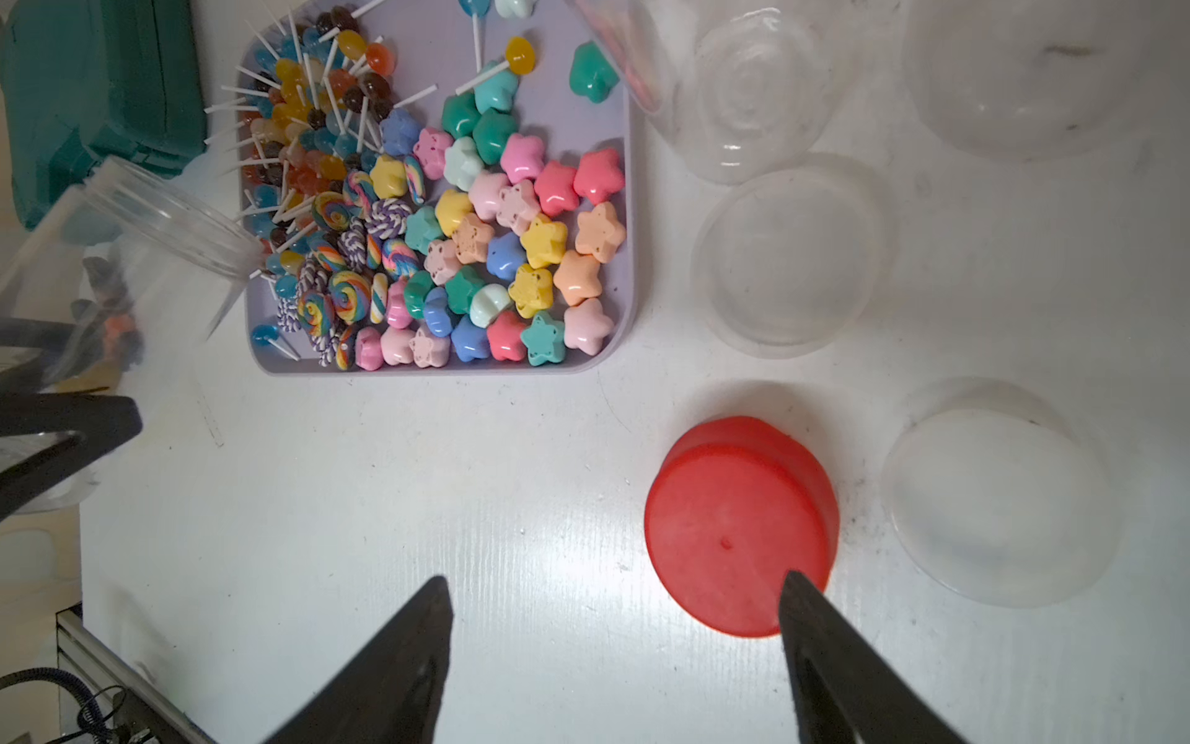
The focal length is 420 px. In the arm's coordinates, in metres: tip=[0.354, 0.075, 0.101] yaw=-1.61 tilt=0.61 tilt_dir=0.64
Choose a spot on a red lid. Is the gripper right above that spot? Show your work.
Red lid: pixel (727, 515)
Spot straight below the gripper: (677, 511)
Error right in the picture ≈ 0.018 m
Error up in the picture ≈ 0.002 m
Picture right, in the arm's axes = (cos(yaw), sin(yaw)) = (cos(-1.61), sin(-1.61)) = (-0.039, -0.999)
Picture up, in the arm's axes = (-sin(yaw), cos(yaw)) = (0.999, -0.039)
Move = error right * picture right + error up * picture up = 0.018 * (-0.039, -0.999) + 0.002 * (0.999, -0.039) = (0.001, -0.018) m
Goal = tip + move = (0.354, 0.075) + (0.001, -0.018) = (0.355, 0.057) m
Length of the move = sqrt(0.001^2 + (-0.018)^2) = 0.018 m
Lined up (within 0.02 m)? 0.018 < 0.02, so yes
